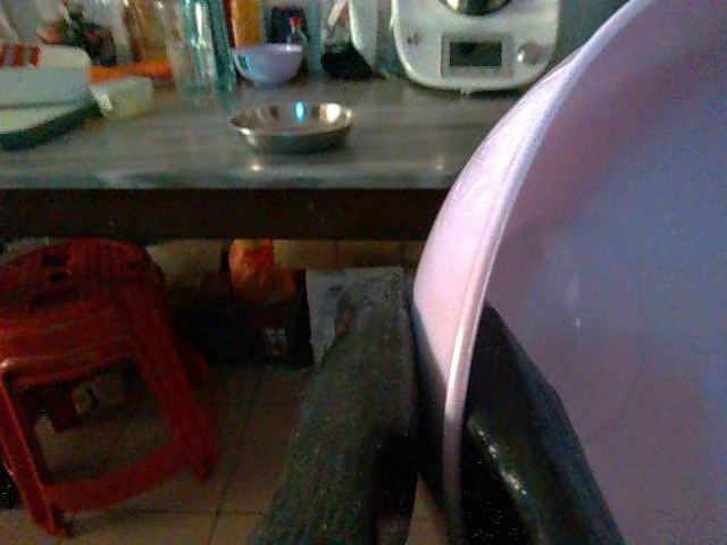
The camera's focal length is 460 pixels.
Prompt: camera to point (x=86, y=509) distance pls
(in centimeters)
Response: 86.7

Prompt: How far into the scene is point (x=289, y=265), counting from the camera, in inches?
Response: 43.4

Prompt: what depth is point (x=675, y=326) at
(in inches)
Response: 5.3

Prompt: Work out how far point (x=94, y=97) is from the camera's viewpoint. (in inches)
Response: 26.4

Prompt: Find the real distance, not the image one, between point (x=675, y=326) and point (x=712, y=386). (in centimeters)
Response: 2.1

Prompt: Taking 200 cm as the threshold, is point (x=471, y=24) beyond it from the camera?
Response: no

